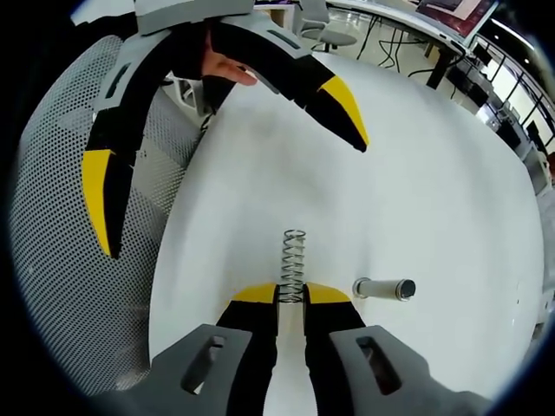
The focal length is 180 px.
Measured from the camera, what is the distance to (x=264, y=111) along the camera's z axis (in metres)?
0.191

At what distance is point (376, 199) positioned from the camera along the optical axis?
0.149 m

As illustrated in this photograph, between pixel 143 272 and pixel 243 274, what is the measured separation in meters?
0.121

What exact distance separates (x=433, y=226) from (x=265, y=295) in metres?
0.167

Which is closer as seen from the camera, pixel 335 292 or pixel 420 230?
pixel 335 292

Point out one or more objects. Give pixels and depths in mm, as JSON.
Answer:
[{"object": "spring", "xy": [295, 255], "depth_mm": 129}]

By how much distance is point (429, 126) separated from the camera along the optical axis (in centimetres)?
19.9

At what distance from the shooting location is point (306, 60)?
0.084 meters

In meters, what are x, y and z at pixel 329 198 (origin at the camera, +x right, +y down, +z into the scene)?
(0.037, -0.005, 0.149)

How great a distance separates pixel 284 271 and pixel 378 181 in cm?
11.7

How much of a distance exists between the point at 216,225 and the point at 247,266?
0.135 ft

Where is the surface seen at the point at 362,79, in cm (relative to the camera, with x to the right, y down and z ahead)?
(13.1, -21.2, 23.6)

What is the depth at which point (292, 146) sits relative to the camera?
0.170 metres

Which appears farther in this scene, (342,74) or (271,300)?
(342,74)

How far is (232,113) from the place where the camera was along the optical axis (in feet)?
0.625

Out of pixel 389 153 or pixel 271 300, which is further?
pixel 389 153

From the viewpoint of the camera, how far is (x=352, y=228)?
139 mm

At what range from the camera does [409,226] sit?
0.455 ft
